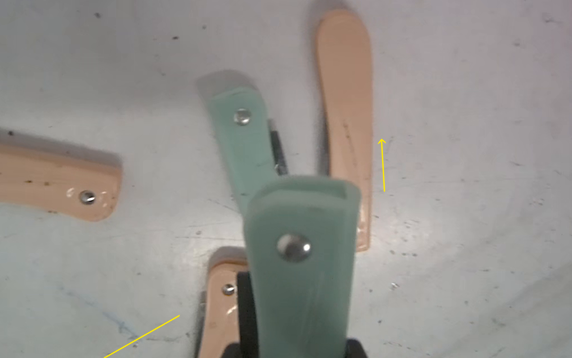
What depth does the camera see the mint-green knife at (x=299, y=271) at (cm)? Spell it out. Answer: eight centimetres
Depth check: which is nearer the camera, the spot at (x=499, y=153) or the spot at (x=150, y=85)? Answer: the spot at (x=150, y=85)
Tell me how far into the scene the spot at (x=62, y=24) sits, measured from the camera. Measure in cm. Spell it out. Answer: thirteen centimetres
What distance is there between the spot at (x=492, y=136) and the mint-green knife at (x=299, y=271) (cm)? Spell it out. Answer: fourteen centimetres
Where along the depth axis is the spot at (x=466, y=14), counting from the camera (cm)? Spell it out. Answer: sixteen centimetres
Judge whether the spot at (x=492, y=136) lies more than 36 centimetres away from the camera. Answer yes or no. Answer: no
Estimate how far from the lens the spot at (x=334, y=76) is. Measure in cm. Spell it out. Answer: fifteen centimetres
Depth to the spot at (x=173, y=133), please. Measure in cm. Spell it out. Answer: fifteen centimetres
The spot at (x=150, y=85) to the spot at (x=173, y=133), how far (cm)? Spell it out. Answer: two centimetres
